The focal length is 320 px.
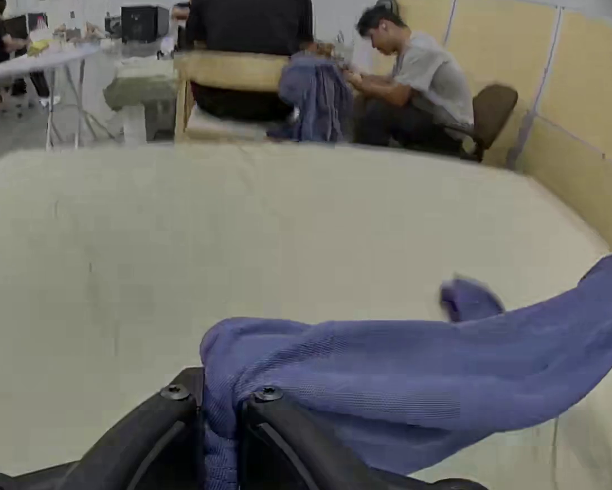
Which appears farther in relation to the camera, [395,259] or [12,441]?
[395,259]

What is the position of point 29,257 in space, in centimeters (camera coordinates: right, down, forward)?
(-41.5, 2.5, 35.8)

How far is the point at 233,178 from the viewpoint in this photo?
0.654 metres

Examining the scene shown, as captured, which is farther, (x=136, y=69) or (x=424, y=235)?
(x=136, y=69)

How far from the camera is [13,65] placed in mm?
704

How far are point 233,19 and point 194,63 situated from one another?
0.204 meters

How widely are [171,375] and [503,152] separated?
203.3 cm

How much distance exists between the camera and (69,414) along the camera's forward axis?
0.231 meters

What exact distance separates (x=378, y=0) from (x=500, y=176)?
2.481 m

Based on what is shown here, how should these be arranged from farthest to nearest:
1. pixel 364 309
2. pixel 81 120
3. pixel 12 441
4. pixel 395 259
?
pixel 81 120, pixel 395 259, pixel 364 309, pixel 12 441

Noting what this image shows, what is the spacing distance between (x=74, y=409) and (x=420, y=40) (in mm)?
1666

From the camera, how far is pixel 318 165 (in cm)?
78.1

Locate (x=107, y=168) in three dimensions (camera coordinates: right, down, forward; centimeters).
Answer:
(-43.7, -17.4, 59.9)

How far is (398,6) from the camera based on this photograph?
2.449 m

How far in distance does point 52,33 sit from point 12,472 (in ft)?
5.030

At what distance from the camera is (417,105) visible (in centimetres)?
134.6

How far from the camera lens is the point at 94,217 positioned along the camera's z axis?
1.529ft

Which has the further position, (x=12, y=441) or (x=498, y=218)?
(x=498, y=218)

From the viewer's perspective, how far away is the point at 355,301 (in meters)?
0.453

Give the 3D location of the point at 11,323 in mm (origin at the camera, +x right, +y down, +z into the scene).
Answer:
(-362, 109, 273)

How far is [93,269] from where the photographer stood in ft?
1.251

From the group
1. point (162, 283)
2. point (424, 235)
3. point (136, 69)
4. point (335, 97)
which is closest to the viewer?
point (162, 283)

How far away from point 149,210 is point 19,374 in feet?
1.157
